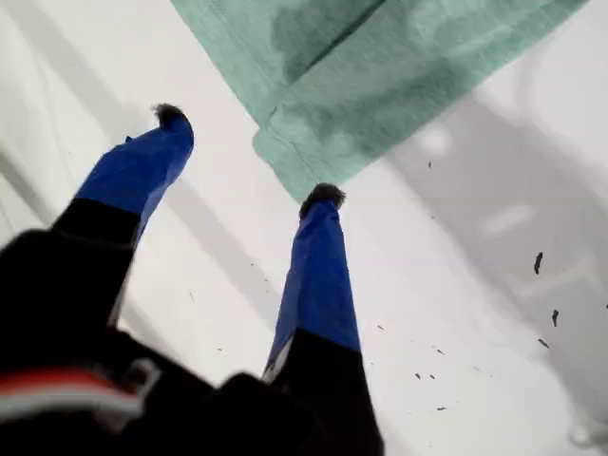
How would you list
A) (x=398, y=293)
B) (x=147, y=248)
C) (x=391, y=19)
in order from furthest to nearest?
(x=147, y=248)
(x=398, y=293)
(x=391, y=19)

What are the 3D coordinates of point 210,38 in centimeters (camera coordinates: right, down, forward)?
(-4.5, -9.4, 23.3)

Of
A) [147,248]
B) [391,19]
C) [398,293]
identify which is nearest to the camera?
[391,19]

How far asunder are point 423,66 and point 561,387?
175 millimetres

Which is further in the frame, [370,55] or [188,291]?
[188,291]

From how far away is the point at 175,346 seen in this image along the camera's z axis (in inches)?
15.94

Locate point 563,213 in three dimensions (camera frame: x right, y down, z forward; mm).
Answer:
(108, -6, 193)

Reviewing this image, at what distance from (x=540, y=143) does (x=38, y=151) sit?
339 millimetres

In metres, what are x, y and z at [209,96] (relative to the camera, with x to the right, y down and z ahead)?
(-0.049, -0.071, 0.251)

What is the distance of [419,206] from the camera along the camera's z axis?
0.224 meters

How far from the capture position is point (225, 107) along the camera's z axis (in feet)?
0.820

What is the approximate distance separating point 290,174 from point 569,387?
0.586ft

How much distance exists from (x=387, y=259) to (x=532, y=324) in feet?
0.248

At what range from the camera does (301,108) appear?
0.225 meters

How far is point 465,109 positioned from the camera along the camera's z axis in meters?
0.191

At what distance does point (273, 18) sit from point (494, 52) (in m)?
0.096

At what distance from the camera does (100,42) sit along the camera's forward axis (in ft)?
0.886

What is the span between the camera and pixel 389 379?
29.7cm

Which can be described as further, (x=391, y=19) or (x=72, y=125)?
(x=72, y=125)

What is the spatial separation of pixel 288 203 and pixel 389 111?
82 millimetres

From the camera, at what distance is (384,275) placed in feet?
0.841

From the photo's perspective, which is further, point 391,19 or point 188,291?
point 188,291

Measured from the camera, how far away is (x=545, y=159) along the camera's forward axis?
0.186 m
